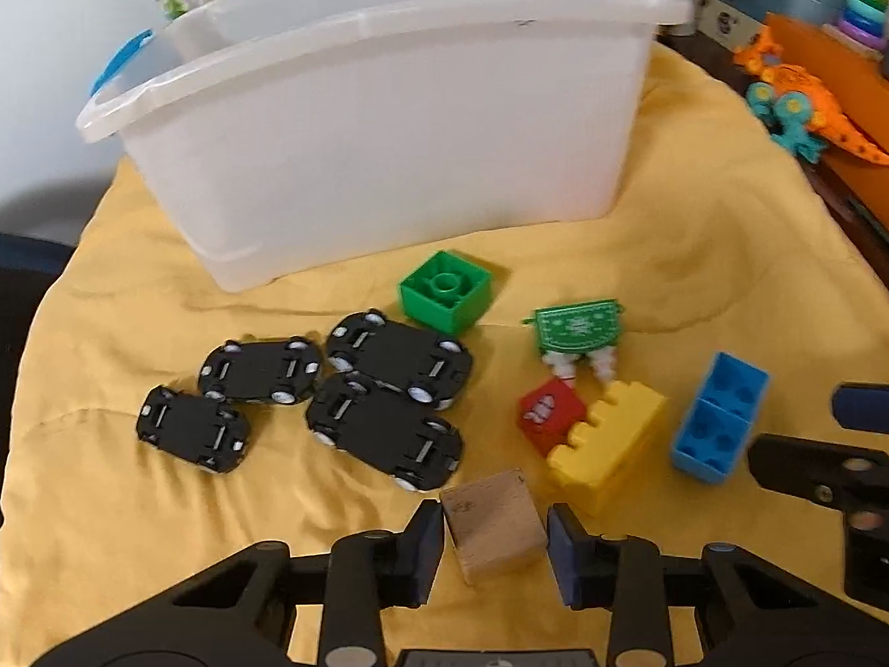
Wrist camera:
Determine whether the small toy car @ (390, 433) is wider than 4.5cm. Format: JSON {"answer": false}
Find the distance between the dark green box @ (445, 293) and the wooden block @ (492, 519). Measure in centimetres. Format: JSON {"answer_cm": 10.8}
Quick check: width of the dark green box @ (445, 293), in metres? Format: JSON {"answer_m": 0.038}
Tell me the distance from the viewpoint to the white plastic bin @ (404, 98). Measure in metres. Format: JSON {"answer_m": 0.169}
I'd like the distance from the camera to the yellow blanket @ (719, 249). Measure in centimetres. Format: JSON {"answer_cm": 23.0}
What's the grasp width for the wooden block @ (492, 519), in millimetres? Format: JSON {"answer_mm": 27}
